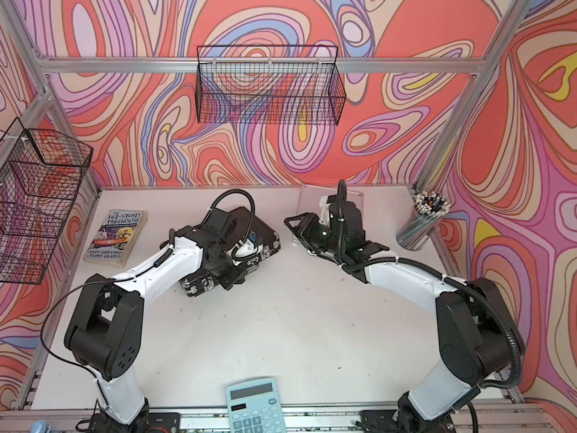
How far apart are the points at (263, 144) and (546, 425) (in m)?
1.013
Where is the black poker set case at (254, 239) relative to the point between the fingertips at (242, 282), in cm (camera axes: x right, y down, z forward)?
2.9, -11.5, -8.2
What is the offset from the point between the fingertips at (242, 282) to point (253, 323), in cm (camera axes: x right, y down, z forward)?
3.0, 11.3, 2.2
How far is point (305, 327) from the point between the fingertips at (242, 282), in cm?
20.9
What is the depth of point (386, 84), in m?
0.983
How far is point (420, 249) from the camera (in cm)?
105.2
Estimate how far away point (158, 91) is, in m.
0.984
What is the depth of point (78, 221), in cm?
116.2
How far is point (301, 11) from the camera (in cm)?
84.3
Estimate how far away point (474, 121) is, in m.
0.986
